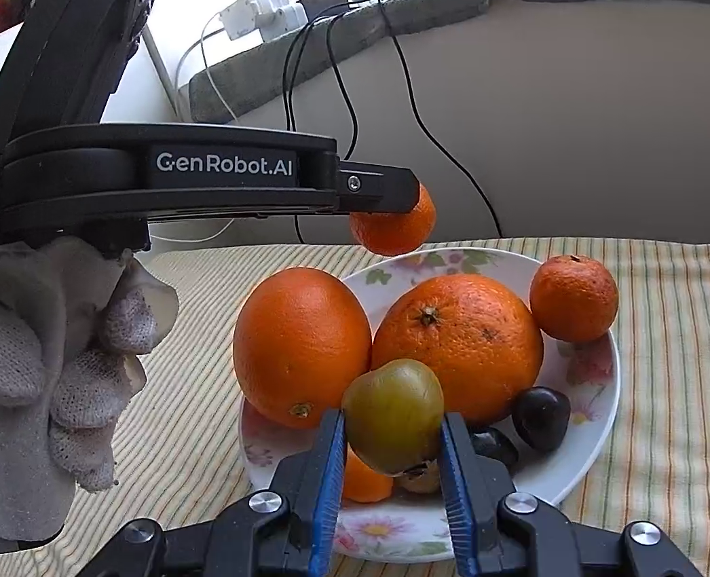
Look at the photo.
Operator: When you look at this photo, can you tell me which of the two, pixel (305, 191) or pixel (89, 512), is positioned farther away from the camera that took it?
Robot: pixel (89, 512)
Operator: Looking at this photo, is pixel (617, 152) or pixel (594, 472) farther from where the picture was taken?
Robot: pixel (617, 152)
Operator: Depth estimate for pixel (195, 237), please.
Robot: 60.1 centimetres
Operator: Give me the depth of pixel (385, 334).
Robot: 16.8 centimetres
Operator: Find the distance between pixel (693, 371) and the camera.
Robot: 15.2 centimetres
